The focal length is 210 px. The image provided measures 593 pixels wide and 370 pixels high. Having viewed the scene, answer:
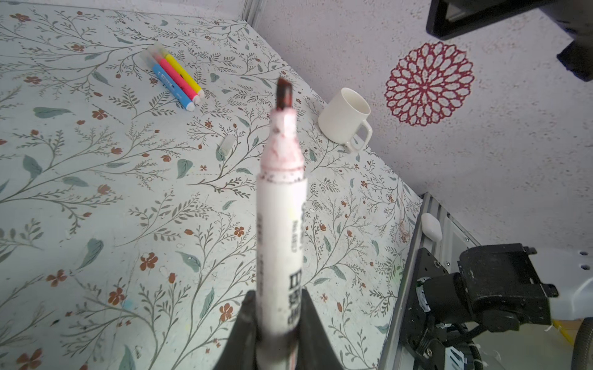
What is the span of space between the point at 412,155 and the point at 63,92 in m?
0.707

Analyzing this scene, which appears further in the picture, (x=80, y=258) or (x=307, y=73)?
(x=307, y=73)

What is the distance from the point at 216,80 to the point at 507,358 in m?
0.736

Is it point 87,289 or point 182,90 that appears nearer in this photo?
point 87,289

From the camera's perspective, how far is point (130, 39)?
378 millimetres

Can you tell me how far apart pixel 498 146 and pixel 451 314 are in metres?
0.368

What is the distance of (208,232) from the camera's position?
0.855 ft

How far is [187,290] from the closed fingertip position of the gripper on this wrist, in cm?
16.8

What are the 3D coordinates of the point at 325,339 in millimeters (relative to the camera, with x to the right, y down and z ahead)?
(14, 44, 62)

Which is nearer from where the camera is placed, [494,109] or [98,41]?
[98,41]

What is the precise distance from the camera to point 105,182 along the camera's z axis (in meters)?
0.240

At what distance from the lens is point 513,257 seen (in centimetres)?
26.3

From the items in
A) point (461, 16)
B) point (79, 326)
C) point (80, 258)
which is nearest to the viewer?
point (461, 16)

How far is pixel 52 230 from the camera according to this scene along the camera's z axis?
198mm

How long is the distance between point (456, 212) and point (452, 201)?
0.030 metres

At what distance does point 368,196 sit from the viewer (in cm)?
44.7

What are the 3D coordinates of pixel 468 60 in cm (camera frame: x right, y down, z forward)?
(39.3, -23.7, 42.9)

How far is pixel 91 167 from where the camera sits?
241 mm

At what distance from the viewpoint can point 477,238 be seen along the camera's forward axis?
0.544 meters

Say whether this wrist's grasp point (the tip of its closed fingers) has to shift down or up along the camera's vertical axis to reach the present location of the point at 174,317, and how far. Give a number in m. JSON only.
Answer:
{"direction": "down", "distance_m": 0.073}

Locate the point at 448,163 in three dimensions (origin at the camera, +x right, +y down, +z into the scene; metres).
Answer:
(0.424, -0.045, 0.518)

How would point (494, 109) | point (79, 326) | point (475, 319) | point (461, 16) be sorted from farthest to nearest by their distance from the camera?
point (494, 109) → point (475, 319) → point (79, 326) → point (461, 16)

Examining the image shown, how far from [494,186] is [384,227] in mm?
306

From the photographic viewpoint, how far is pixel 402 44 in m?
0.483

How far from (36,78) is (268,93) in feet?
1.209

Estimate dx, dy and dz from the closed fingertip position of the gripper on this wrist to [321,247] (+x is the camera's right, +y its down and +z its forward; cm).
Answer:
(6.7, 4.5, 23.1)

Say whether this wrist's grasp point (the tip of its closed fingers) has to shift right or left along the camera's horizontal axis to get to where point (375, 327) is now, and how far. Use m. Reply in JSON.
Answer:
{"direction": "right", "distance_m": 0.138}
